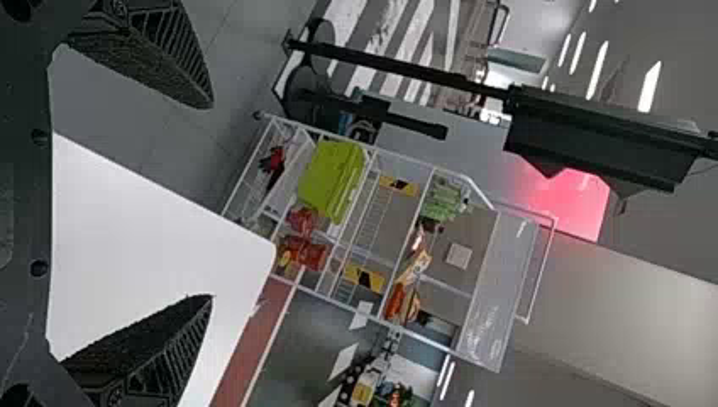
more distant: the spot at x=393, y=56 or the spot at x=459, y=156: spot at x=393, y=56
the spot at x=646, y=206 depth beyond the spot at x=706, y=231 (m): 0.87
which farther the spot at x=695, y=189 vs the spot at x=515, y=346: spot at x=695, y=189
